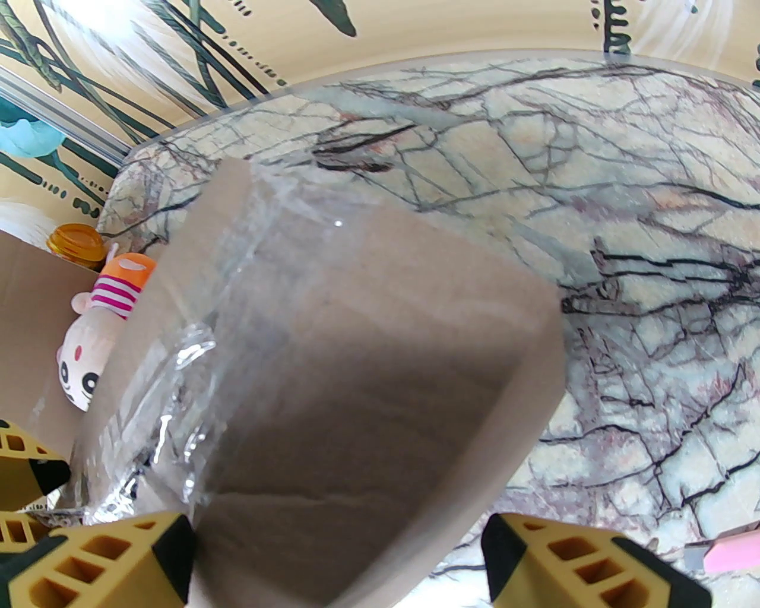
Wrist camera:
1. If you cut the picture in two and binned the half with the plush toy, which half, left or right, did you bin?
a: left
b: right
a
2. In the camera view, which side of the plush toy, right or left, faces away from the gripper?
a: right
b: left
b
